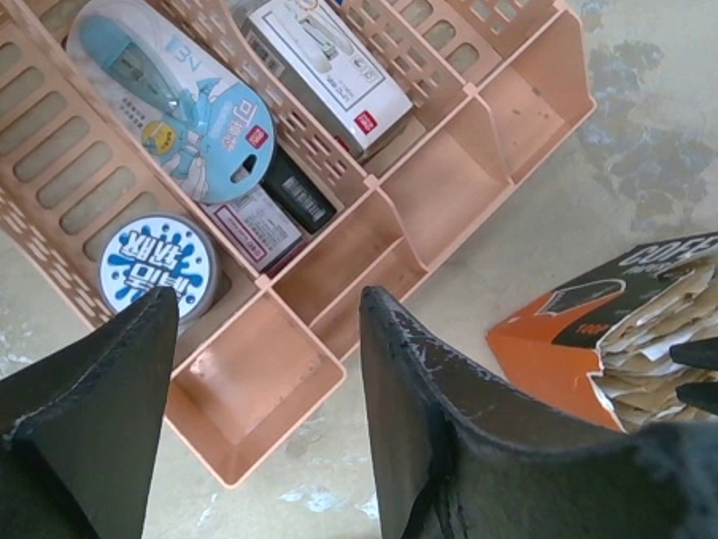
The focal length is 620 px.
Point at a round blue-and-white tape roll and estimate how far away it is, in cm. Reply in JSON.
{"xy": [156, 266], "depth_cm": 33.6}
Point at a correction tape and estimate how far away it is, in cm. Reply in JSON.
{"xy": [175, 88], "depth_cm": 39.7}
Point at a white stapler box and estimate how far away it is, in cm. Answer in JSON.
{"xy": [326, 64], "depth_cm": 38.7}
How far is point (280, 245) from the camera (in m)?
0.400
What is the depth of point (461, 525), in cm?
6.4
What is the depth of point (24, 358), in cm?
39.4
